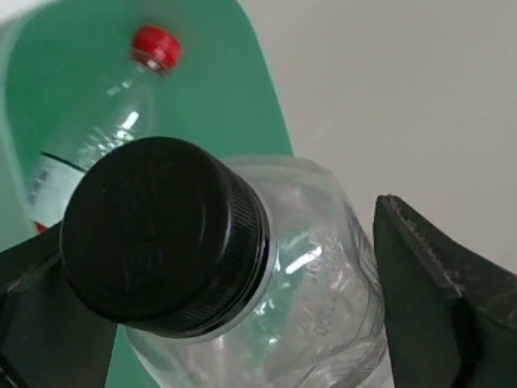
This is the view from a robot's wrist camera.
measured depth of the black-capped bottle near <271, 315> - 0.119 meters
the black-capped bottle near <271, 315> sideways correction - 0.005 meters to the right
